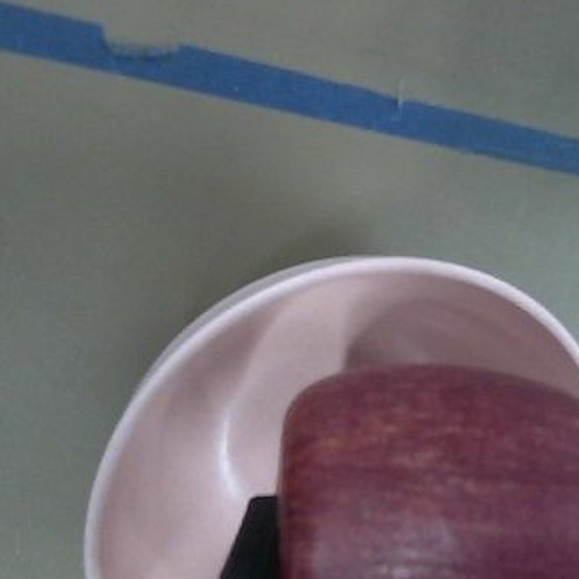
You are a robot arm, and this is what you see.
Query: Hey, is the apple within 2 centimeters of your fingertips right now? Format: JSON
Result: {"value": false}
